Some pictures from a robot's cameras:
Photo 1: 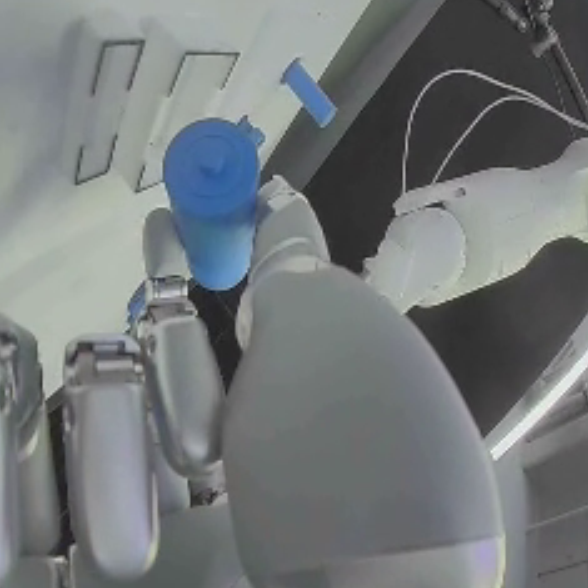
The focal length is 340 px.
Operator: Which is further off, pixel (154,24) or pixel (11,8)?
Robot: pixel (154,24)
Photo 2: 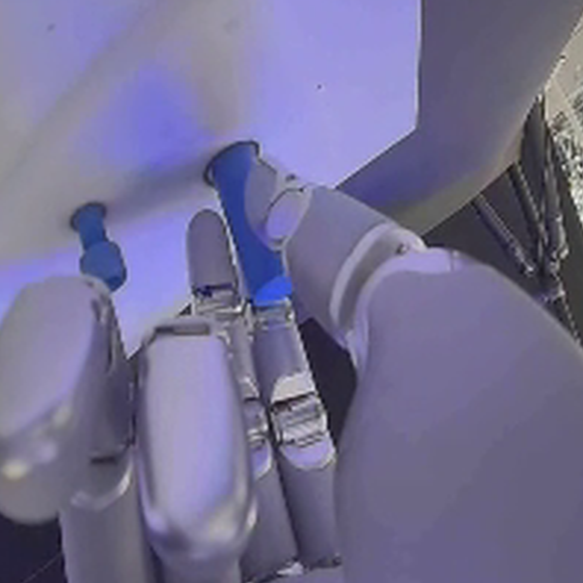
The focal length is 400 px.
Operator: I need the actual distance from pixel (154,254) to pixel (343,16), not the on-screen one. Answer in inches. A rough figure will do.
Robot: 4
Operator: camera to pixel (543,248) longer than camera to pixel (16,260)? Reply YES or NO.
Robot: YES
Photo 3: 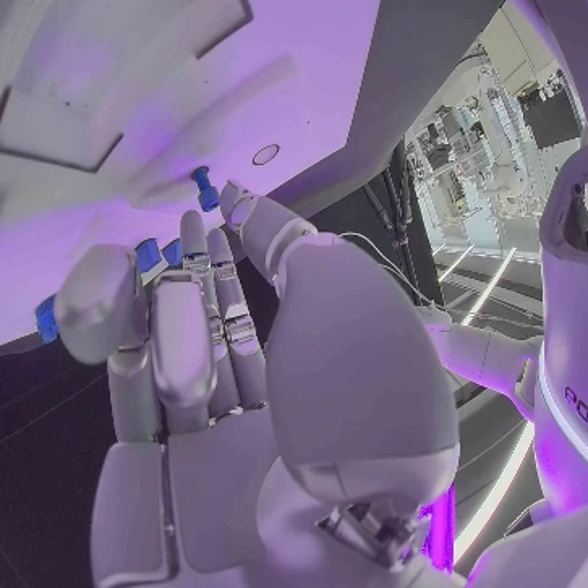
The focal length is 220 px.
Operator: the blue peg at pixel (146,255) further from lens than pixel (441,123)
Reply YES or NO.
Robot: NO
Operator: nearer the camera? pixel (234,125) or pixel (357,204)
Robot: pixel (234,125)
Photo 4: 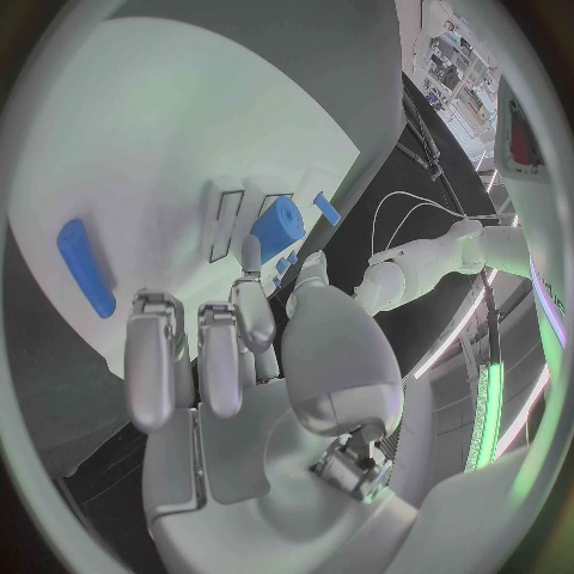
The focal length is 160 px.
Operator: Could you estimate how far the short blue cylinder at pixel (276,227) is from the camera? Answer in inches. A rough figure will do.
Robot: 5
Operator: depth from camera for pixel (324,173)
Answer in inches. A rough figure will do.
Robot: 8
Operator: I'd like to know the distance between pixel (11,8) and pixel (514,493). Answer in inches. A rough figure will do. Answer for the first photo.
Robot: 122
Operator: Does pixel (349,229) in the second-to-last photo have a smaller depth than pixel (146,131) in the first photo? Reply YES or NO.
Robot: NO
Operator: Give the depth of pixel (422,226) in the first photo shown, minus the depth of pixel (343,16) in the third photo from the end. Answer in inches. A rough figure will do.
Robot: 9
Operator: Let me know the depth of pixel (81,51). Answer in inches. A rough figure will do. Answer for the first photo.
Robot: 3
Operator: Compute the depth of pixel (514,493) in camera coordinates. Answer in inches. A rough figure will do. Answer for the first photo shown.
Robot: 86
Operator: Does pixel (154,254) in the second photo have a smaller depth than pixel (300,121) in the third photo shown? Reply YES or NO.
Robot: NO
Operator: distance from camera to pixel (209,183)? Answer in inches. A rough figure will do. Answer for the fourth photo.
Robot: 3
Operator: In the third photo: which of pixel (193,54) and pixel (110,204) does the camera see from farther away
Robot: pixel (110,204)
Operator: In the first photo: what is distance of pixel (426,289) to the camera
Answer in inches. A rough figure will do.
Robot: 14
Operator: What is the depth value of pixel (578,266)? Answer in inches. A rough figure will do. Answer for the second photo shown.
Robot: 44
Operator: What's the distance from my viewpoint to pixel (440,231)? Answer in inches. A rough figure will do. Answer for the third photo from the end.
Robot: 25
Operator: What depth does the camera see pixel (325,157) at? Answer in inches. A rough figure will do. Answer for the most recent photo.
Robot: 7
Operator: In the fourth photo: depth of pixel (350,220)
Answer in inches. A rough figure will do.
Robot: 27
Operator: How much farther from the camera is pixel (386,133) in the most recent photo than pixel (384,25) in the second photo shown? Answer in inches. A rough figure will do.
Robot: 6
